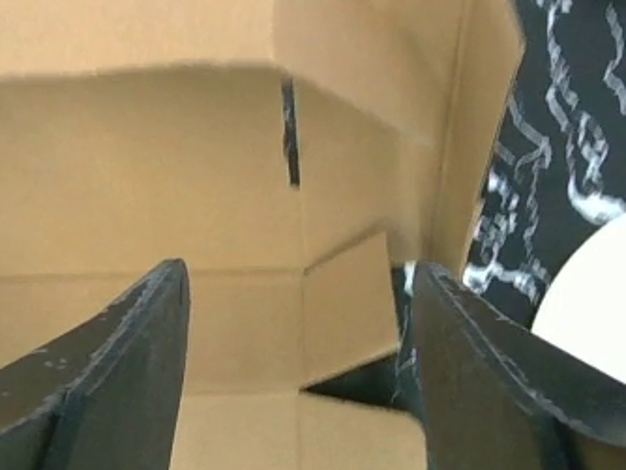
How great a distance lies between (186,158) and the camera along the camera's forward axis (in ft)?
0.978

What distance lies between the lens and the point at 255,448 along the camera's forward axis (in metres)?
0.341

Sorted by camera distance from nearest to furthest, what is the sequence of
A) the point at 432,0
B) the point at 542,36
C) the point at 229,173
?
the point at 432,0, the point at 229,173, the point at 542,36

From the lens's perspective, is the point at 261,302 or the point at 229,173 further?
the point at 261,302

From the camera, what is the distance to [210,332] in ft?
1.160

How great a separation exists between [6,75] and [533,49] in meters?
0.285

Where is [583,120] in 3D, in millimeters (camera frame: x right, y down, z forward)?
(141, -60, 379)

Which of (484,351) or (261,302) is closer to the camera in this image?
(484,351)

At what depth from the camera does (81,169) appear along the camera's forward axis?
30.2cm

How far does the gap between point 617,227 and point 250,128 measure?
0.186 metres

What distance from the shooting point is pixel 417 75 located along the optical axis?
255 millimetres

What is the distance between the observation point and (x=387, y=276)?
0.321 meters

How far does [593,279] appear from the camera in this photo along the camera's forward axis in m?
0.347

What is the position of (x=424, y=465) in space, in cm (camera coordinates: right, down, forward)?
(5.0, 10.3, 33.6)

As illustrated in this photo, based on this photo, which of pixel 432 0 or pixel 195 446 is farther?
pixel 195 446

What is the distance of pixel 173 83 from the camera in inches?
10.44

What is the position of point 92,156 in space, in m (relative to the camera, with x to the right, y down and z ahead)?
(-0.090, -0.032, 0.296)

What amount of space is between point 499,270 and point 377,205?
0.078 m

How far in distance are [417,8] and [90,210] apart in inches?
6.70

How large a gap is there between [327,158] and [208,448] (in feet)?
0.476

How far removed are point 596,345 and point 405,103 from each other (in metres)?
0.168

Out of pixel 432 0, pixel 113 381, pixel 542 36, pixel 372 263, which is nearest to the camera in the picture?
pixel 113 381

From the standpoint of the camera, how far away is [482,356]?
9.6 centimetres
